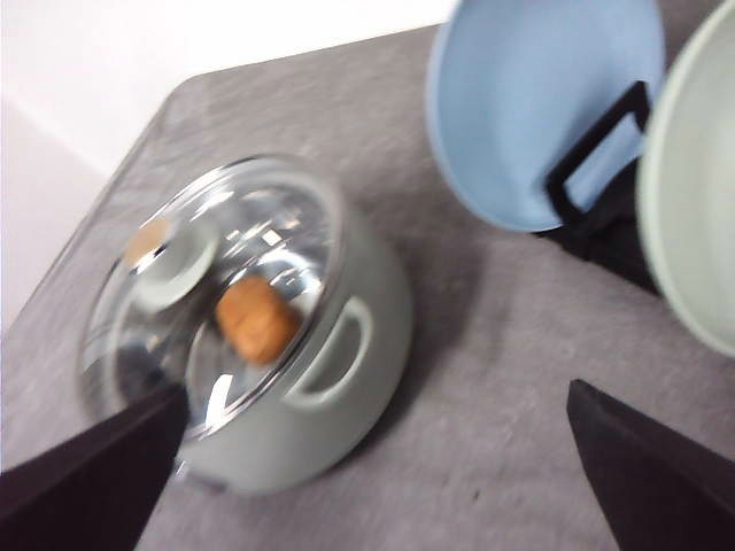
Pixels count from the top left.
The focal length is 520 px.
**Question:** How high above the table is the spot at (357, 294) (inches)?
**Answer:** 4.5 in

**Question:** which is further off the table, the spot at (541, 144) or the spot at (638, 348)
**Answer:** the spot at (541, 144)

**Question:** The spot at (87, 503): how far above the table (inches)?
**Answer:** 12.2 in

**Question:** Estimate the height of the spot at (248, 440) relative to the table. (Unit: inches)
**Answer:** 4.3 in

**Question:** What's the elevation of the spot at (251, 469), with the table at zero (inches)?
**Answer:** 3.1 in

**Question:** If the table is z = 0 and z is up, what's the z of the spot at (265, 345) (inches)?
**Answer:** 3.4 in

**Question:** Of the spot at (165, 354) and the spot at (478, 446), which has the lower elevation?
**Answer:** the spot at (478, 446)

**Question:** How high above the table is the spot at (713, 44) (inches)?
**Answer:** 6.8 in

